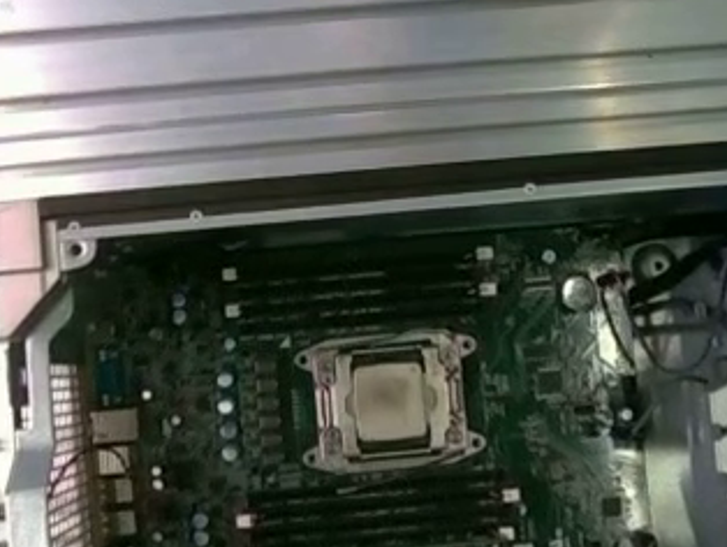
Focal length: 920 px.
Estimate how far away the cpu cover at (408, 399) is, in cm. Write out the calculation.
True size ≈ 8.3 cm
Endpoints: (315, 408), (460, 394)
Apparent size = √((460 − 315)² + (408 − 394)²) = 146 px
Depth = focal length × true size ÷ apparent size = 920 × 8.3 ÷ 146 = 52.3 cm
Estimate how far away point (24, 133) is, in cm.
54.9
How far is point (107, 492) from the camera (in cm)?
50.0
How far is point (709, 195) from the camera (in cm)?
42.1
